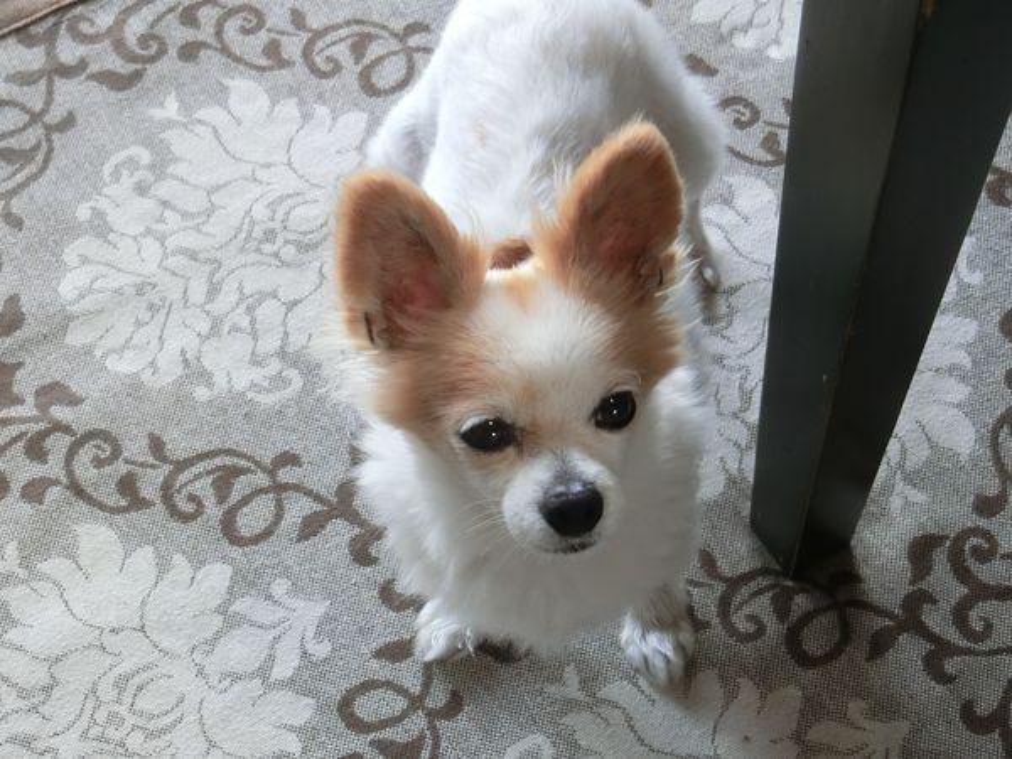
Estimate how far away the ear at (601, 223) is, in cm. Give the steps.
Endpoints: (638, 121), (637, 303)
Actual span ≈ 7.5 cm
Apparent span = sqrt((638 - 637)^2 + (303 - 121)^2) = 182 px
Focal length ≈ 2330 px
Distance = focal length * actual span / apparent span = 2330 * 7.5 / 182 = 96.0 cm
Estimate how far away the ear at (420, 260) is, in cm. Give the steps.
Endpoints: (396, 175), (396, 351)
Actual span ≈ 7.2 cm
Apparent span = 351 - 175 = 176 px
Distance = focal length * actual span / apparent span = 2330 * 7.2 / 176 = 95.3 cm
